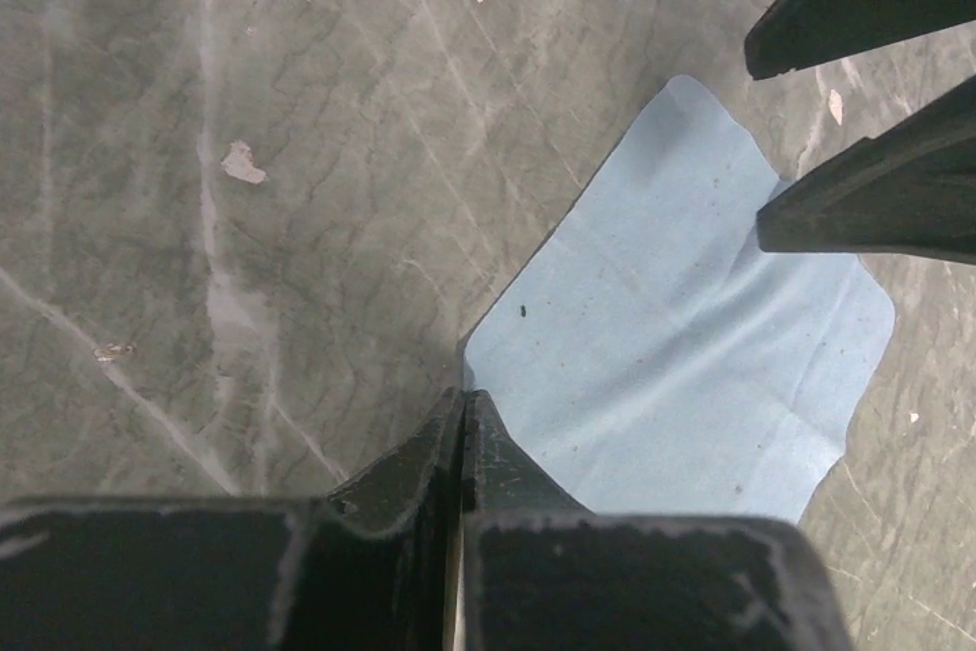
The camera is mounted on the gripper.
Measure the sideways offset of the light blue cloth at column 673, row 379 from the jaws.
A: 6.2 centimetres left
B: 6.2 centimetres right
B
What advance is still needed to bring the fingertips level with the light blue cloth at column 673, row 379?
2.2 centimetres
